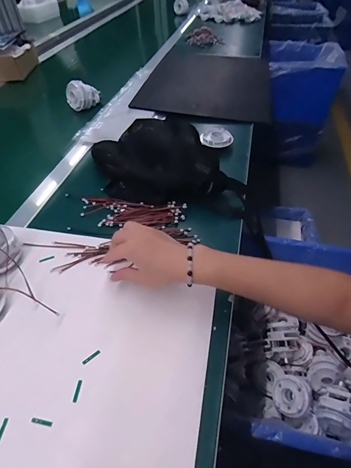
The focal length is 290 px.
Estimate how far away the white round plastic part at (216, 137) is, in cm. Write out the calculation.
Edges: (199, 137), (233, 137)
Physical size: about 7.1 cm
Size in pixels = 233 - 199 = 34 px
Depth = focal length * physical size / size in pixels = 290 * 7.1 / 34 = 60.6 cm
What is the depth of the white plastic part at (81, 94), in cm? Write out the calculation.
Edges: (65, 95), (100, 95)
Physical size: about 9.0 cm
Size in pixels = 100 - 65 = 35 px
Depth = focal length * physical size / size in pixels = 290 * 9.0 / 35 = 74.6 cm
